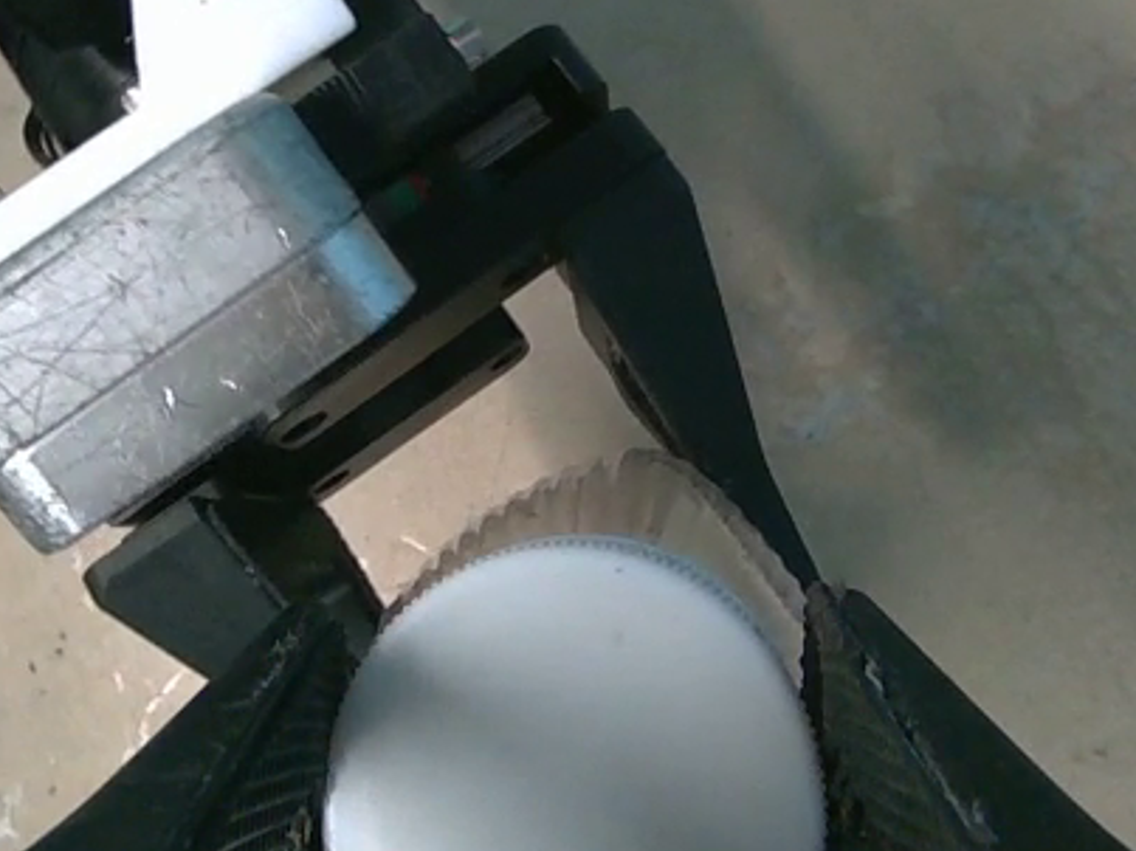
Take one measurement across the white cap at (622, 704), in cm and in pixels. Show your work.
Physical span ≈ 3.0 cm
Opposite edges: (345, 704), (801, 704)
Span in the image = 801 − 345 = 456 px
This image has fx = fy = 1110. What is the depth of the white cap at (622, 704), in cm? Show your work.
Depth = focal length × physical span ÷ span in the image = 1110 × 3.0 ÷ 456 = 7.3 cm
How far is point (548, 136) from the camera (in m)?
0.167
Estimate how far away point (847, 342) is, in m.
0.294
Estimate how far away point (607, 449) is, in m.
0.297
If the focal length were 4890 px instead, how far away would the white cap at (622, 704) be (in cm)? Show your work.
Depth = focal length × physical span ÷ span in the image = 4890 × 3.0 ÷ 456 = 32.2 cm
